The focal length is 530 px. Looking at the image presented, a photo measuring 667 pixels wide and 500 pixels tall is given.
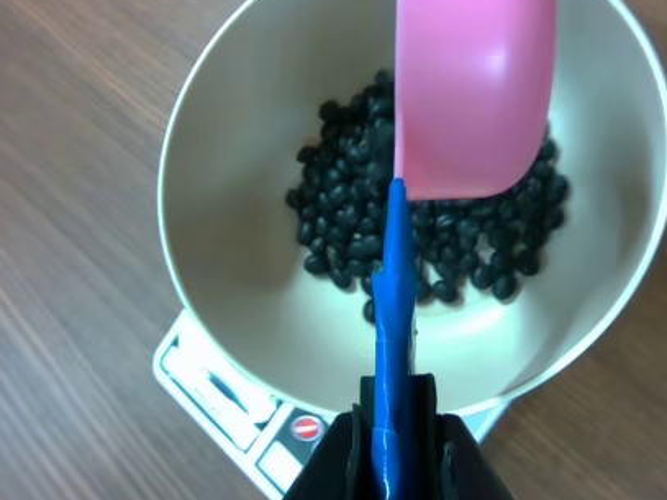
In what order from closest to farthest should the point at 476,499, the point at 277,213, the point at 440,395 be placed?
the point at 476,499
the point at 440,395
the point at 277,213

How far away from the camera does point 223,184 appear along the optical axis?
0.711 ft

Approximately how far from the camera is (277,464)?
0.25 m

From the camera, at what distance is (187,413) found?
0.29 metres

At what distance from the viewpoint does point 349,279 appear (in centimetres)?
22.9

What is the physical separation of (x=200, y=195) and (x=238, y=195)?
0.02m

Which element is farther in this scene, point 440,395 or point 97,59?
point 97,59

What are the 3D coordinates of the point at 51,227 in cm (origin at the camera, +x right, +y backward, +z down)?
(-17.3, -35.3, -1.4)

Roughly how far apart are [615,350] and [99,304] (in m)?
0.28

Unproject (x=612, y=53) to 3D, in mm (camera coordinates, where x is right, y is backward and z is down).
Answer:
(89, -158, -63)

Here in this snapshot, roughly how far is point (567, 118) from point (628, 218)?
0.06 m

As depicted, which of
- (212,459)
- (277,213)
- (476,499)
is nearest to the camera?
(476,499)

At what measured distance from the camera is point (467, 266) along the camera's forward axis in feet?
0.69

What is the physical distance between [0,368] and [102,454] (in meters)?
0.09

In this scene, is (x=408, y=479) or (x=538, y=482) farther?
(x=538, y=482)

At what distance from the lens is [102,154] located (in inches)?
13.78

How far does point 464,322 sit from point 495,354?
0.03 metres

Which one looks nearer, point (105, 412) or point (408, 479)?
point (408, 479)

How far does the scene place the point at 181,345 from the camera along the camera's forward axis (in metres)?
0.28

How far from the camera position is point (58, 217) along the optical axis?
0.35 meters

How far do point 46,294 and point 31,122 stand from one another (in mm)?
121

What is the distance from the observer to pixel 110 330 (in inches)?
12.60

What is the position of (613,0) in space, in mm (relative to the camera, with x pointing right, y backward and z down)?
(84, -148, -75)
